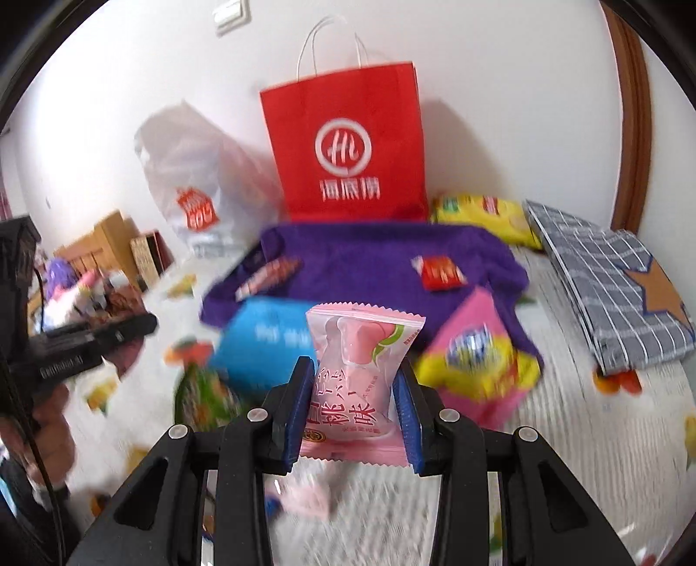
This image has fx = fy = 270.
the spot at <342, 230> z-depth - 40.8 centimeters
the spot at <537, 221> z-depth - 31.1 centimeters
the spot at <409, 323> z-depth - 10.0 centimeters
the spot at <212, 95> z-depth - 40.1 centimeters
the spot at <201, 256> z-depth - 49.0 centimeters
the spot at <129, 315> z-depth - 15.1 centimeters
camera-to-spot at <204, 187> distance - 36.7 centimeters
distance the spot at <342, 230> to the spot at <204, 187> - 24.6 centimeters
